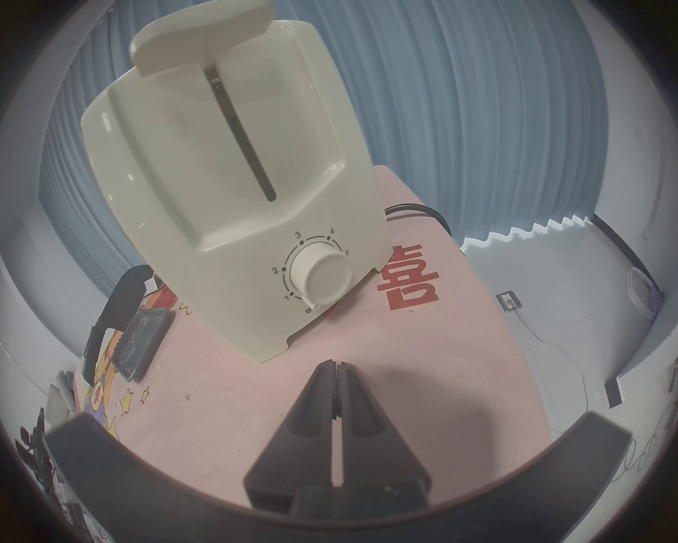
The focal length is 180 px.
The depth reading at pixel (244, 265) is 74 millimetres.
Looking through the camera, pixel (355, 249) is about 106 millimetres away.
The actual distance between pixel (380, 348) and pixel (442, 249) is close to 92 millimetres.
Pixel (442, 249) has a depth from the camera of 134 millimetres.
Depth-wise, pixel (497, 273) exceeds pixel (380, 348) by 804 millimetres.
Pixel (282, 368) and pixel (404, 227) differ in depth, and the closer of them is pixel (282, 368).
